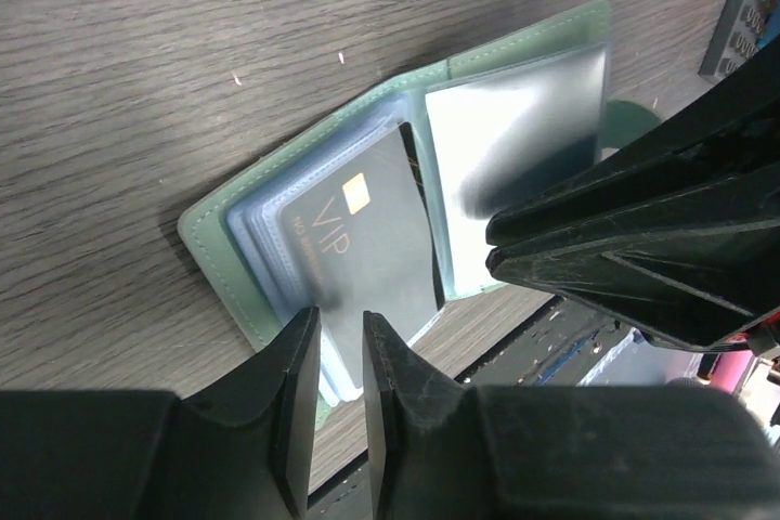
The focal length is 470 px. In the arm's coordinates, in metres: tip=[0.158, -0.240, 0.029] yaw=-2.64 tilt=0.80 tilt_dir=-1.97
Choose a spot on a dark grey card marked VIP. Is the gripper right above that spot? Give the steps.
Dark grey card marked VIP: pixel (375, 260)
Spot straight below the gripper: (329, 314)
Gap right in the picture ~ 0.020 m
Gap up in the picture ~ 0.014 m
Picture right, in the arm's axes = (cos(yaw), sin(yaw)) = (cos(-2.64), sin(-2.64)) = (-0.877, -0.481)
Picture up, in the arm's axes = (-sin(yaw), cos(yaw)) = (0.481, -0.877)
Move = gap right * picture right + gap up * picture up = 0.020 * (-0.877, -0.481) + 0.014 * (0.481, -0.877) = (-0.011, -0.022) m
Target = tip + move = (0.158, -0.240) + (-0.011, -0.022) = (0.147, -0.262) m
Length of the move = sqrt((-0.011)**2 + (-0.022)**2) = 0.025 m
Lined up (within 0.02 m)? 0.025 >= 0.02, so no
